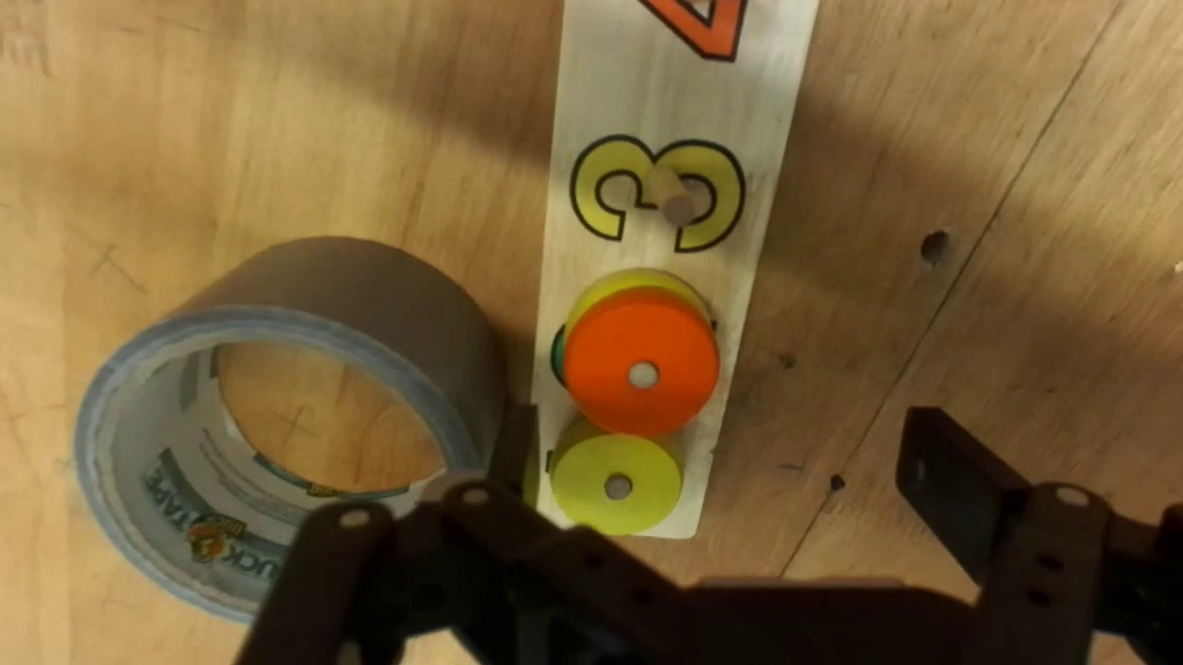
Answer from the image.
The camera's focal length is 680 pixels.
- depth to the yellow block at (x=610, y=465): 0.181m
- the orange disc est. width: 0.037m
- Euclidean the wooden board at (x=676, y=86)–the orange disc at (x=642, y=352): 0.064m
